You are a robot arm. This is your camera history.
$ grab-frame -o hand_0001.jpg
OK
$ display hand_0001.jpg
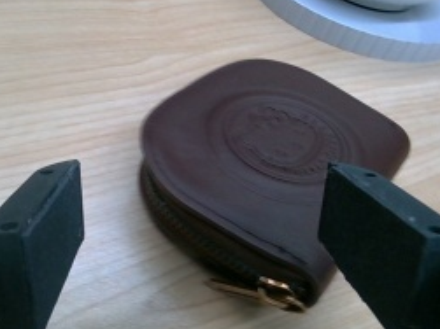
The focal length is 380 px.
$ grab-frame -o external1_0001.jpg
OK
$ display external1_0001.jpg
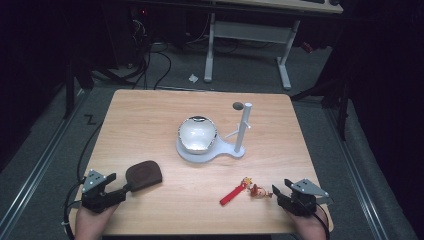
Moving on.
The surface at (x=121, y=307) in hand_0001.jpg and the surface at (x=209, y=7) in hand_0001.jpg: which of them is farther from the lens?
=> surface at (x=209, y=7) in hand_0001.jpg
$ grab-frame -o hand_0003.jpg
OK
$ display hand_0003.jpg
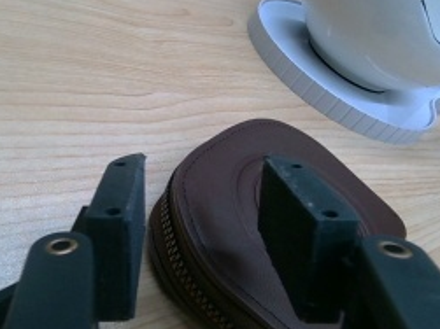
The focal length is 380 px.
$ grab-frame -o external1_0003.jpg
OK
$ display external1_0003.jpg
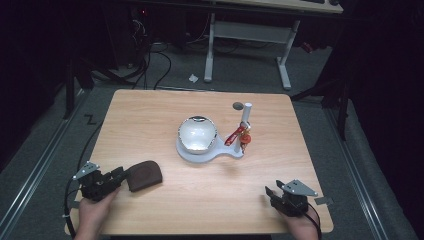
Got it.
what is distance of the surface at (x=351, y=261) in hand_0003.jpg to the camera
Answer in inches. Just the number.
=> 3.0
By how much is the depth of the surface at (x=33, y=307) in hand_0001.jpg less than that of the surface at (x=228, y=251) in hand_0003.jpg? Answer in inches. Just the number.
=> 1.9
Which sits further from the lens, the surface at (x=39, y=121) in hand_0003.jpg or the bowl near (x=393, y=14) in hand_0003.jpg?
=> bowl near (x=393, y=14) in hand_0003.jpg
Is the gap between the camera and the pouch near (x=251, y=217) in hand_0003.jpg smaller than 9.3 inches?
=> yes
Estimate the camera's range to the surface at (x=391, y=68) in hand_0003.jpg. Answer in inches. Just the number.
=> 10.6
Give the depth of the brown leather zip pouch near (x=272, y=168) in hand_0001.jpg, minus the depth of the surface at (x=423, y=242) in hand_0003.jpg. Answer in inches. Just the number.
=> -3.5
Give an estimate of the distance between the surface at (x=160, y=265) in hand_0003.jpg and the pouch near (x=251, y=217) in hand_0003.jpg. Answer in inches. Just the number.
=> 1.3
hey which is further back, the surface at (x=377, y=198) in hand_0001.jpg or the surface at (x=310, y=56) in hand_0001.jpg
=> surface at (x=310, y=56) in hand_0001.jpg
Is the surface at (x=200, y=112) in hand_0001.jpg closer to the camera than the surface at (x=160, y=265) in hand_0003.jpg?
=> no
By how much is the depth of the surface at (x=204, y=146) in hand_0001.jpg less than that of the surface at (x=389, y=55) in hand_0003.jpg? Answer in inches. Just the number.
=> 4.8
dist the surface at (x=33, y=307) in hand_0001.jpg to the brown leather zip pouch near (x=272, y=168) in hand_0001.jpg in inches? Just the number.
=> 3.7
